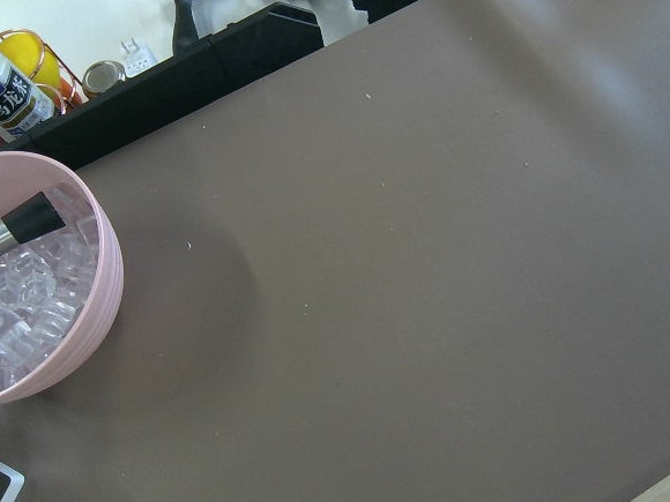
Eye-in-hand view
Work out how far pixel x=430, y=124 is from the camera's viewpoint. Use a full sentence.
The camera sees pixel x=430, y=124 at a depth of 19.5 inches.

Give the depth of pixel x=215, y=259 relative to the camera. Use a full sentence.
In this image, the depth of pixel x=215, y=259 is roughly 18.8 inches.

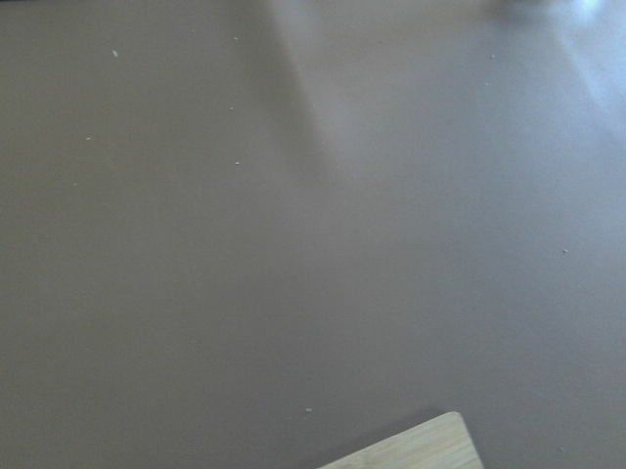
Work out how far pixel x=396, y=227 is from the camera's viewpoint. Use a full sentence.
The camera sees pixel x=396, y=227 at a depth of 13.9 inches.

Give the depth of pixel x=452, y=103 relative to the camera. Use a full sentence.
In this image, the depth of pixel x=452, y=103 is roughly 16.3 inches.

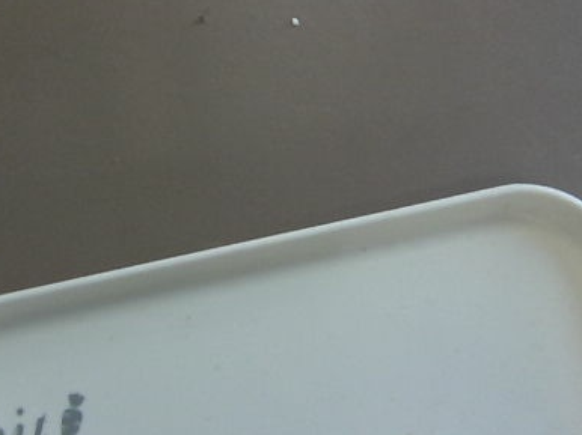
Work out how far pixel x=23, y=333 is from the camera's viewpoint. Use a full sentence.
The camera sees pixel x=23, y=333 at a depth of 9.8 inches.

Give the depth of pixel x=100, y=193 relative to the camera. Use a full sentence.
In this image, the depth of pixel x=100, y=193 is roughly 10.2 inches.

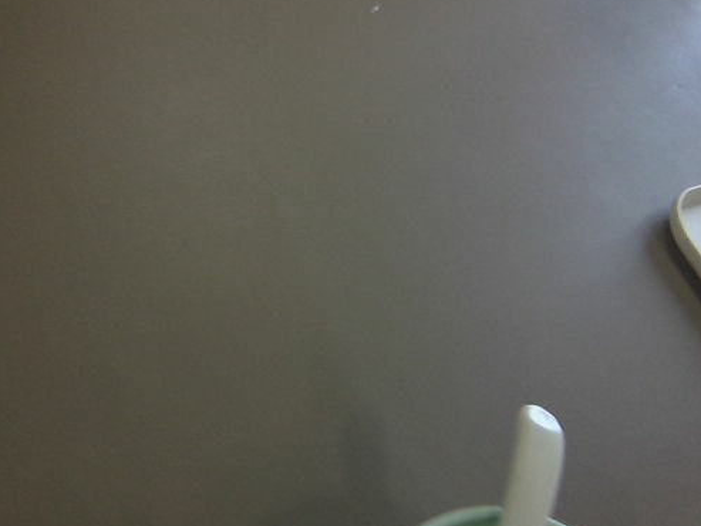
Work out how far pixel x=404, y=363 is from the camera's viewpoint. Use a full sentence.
The camera sees pixel x=404, y=363 at a depth of 12.3 inches.

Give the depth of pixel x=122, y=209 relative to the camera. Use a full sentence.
In this image, the depth of pixel x=122, y=209 is roughly 11.7 inches.

